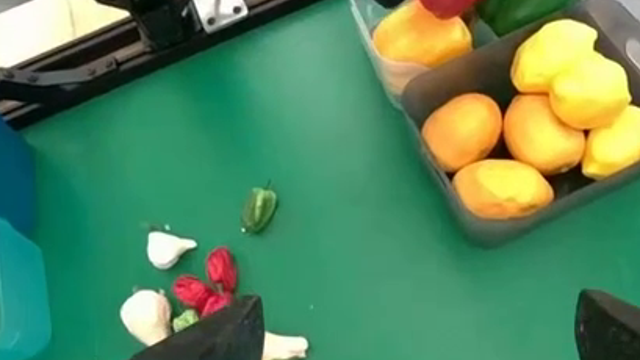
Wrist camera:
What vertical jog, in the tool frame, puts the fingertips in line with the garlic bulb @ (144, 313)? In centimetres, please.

Down by 15.3 centimetres

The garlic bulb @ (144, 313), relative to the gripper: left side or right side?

Left

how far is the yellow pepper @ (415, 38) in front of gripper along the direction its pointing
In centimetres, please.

37.4 centimetres

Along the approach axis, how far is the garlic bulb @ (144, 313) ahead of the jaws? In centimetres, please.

27.4 centimetres

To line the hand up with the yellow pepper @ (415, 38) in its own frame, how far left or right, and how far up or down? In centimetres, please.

Right by 3.7 centimetres; up by 6.2 centimetres

